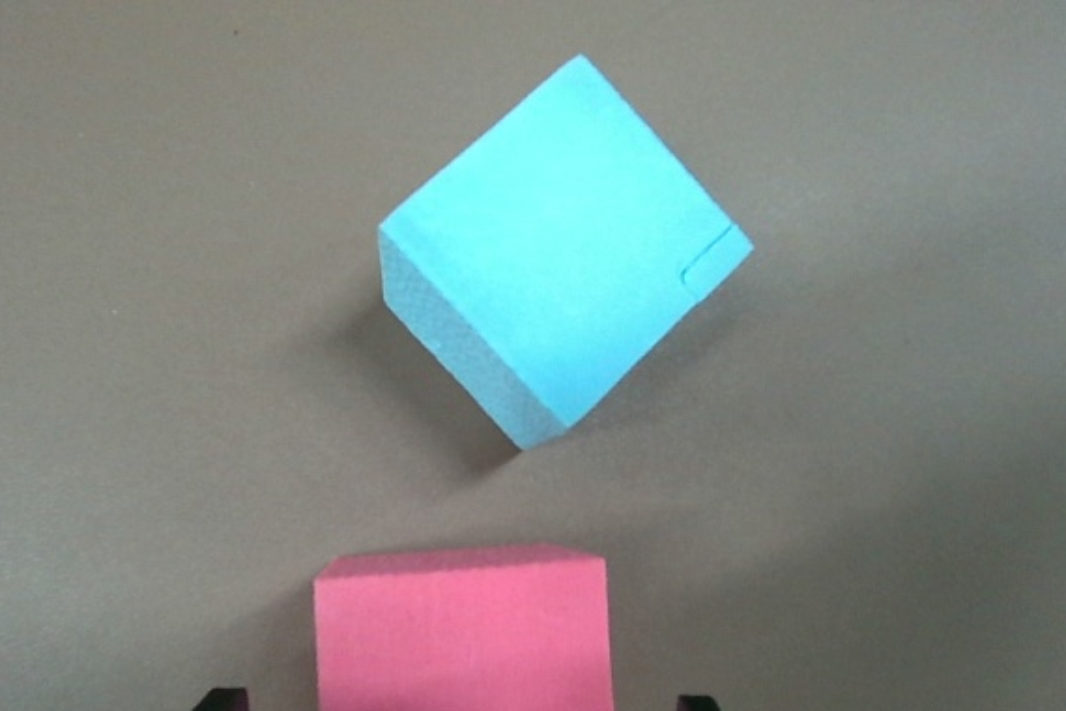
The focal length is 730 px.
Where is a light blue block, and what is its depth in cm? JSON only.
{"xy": [554, 251], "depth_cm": 15.2}
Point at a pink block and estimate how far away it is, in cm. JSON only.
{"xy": [462, 659], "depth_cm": 14.3}
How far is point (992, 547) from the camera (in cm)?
22.9
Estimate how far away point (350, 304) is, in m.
0.20
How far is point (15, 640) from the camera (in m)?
0.18
